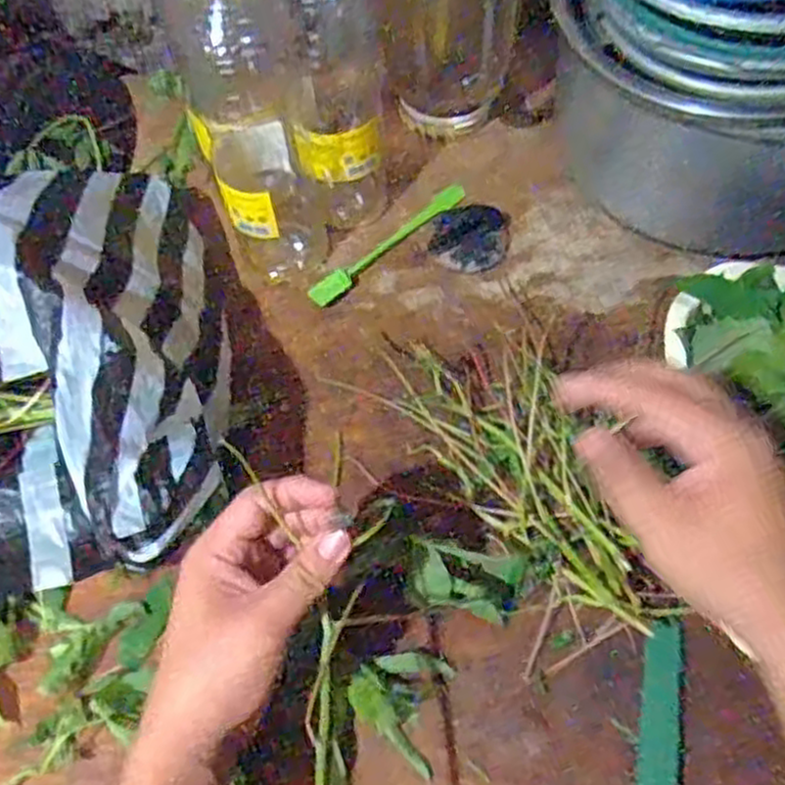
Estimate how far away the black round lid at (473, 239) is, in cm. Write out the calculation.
Endpoints: (427, 244), (509, 243)
Physical span ≈ 7.1 cm
Span in the image = sqrt((509 - 427)^2 + (244 - 243)^2) = 82 px
Focal length ≈ 770 px
Distance = focal length * physical span / span in the image = 770 * 7.1 / 82 = 66.7 cm
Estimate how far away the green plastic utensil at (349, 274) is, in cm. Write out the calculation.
Endpoints: (312, 302), (462, 187)
Physical span ≈ 16.5 cm
Span in the image = sqrt((462 - 312)^2 + (302 - 187)^2) = 189 px
Distance = focal length * physical span / span in the image = 770 * 16.5 / 189 = 67.2 cm
